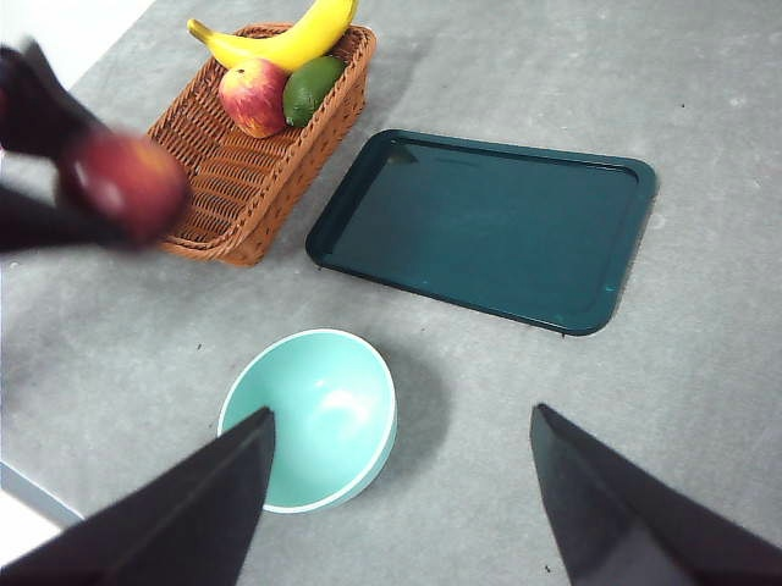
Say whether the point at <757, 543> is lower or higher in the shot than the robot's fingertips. In the shot, the point at <757, 543> appears lower than the robot's fingertips.
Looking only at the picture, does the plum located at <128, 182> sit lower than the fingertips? No.
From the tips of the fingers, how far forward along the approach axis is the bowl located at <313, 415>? 24.2 cm along the approach axis.
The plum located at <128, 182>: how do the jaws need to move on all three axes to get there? 12.2 cm to the left, 2.8 cm up and 14.5 cm forward to reach the plum located at <128, 182>.
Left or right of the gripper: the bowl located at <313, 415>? The answer is left.
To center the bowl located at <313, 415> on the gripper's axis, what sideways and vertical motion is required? To center the bowl located at <313, 415> on the tool axis, the gripper moves 6.5 cm to the left and 16.0 cm down.
